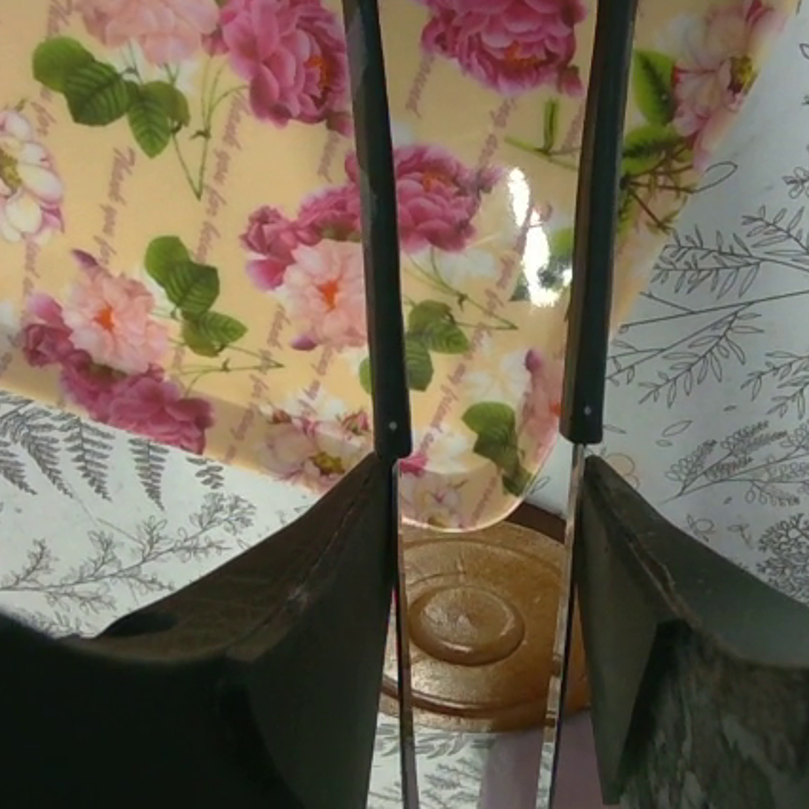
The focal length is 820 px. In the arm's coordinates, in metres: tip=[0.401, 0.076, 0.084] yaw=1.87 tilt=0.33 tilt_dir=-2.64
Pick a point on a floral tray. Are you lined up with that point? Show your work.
Floral tray: at (36, 88)
Going straight down, the gripper lands at: (507, 283)
Error right in the picture ≈ -0.111 m
Error up in the picture ≈ 0.050 m
Picture right, in the arm's axes = (cos(yaw), sin(yaw)) = (cos(1.87), sin(1.87)) = (-0.295, 0.956)
Picture up, in the arm's axes = (-sin(yaw), cos(yaw)) = (-0.956, -0.295)
Move = error right × picture right + error up × picture up = -0.111 × (-0.295, 0.956) + 0.050 × (-0.956, -0.295) = (-0.015, -0.121) m
Target = tip + move = (0.401, 0.076) + (-0.015, -0.121) = (0.386, -0.045) m
Distance to move = √((-0.015)² + (-0.121)²) = 0.122 m
Lined up (within 0.02 m)? 0.122 ≥ 0.02, so no
